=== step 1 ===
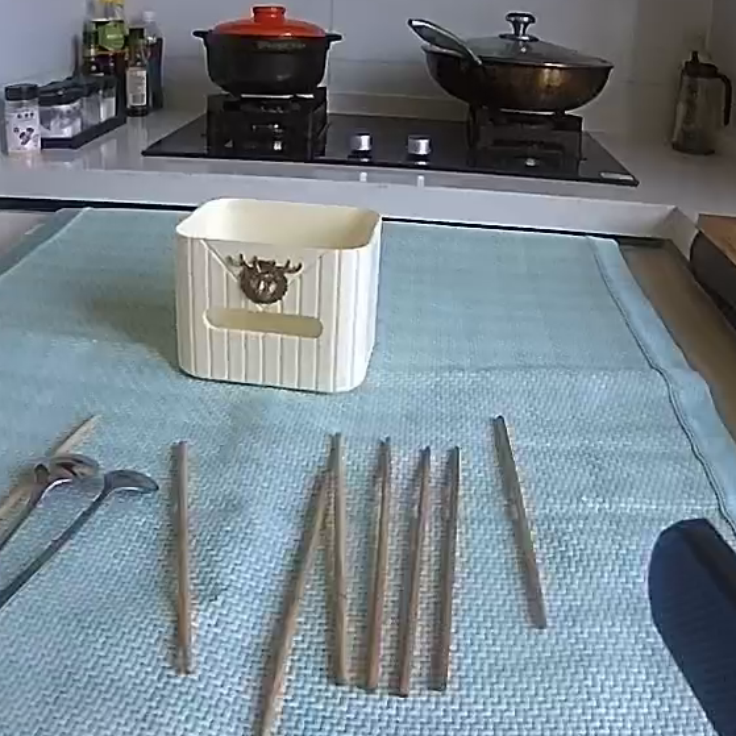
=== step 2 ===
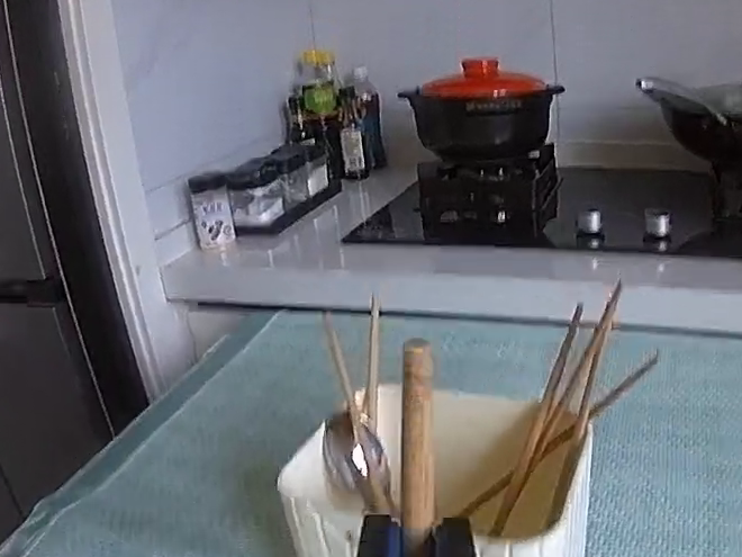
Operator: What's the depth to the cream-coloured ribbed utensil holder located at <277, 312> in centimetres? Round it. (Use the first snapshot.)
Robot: Maybe 65 cm.
